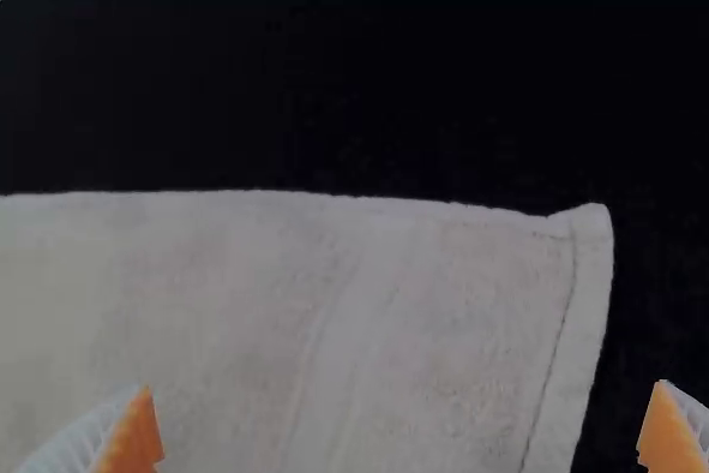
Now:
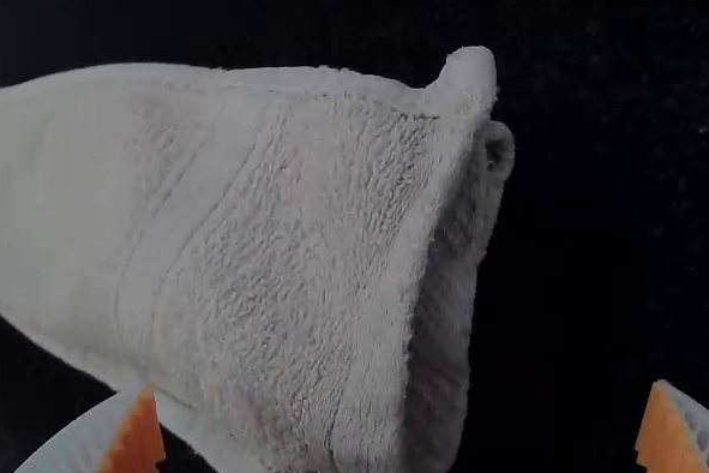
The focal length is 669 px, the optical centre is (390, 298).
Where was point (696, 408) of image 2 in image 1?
on the gripper
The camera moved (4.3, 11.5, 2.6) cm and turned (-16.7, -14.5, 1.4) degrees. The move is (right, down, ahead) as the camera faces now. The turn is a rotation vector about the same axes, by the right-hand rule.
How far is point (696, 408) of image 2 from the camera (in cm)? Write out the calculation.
In image 1: it moves with the camera, so can't triangulate
Depth: about 10.3 cm
